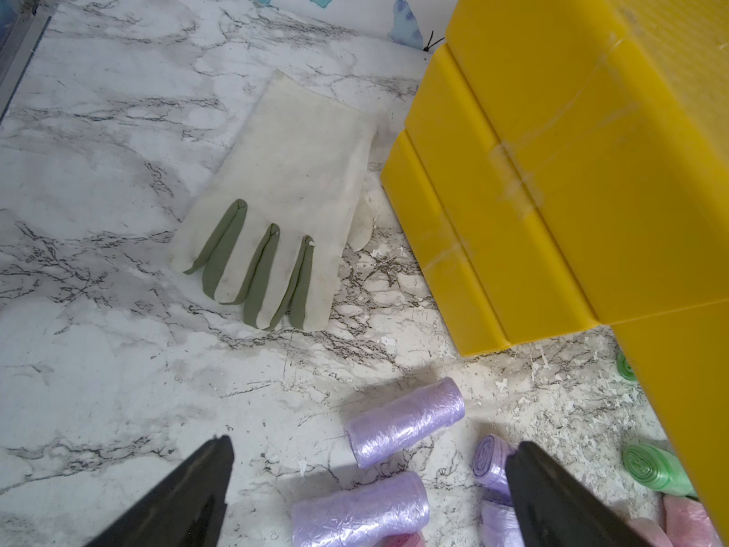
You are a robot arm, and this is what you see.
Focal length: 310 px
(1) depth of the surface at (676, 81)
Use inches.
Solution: 5.1 inches
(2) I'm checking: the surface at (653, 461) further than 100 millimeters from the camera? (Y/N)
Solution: Y
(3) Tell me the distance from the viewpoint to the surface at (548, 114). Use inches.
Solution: 6.4 inches
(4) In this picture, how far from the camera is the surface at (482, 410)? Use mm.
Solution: 295 millimeters
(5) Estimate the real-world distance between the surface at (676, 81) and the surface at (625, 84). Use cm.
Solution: 2.1 centimeters
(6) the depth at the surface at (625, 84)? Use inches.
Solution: 5.1 inches
